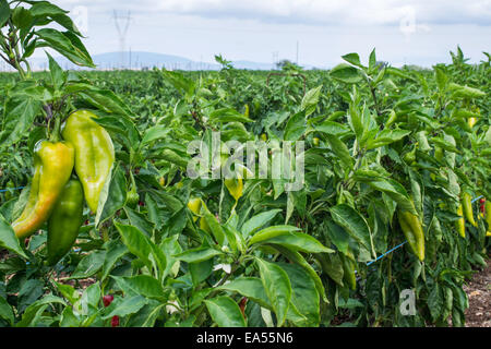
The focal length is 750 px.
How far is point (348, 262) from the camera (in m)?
1.331
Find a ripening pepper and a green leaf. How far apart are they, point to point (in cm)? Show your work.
Ripening pepper: at (90, 153), depth ≈ 101.8 cm
Green leaf: at (300, 243), depth ≈ 97.3 cm
Difference across the image ≈ 30.6 cm
Depth difference = 101.8 − 97.3 = 4.5 cm
Straight-line distance = √(difference across the image² + depth difference²) = √(30.6² + 4.5²) = 30.9 cm
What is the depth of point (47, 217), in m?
1.023
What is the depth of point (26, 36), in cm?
107.6
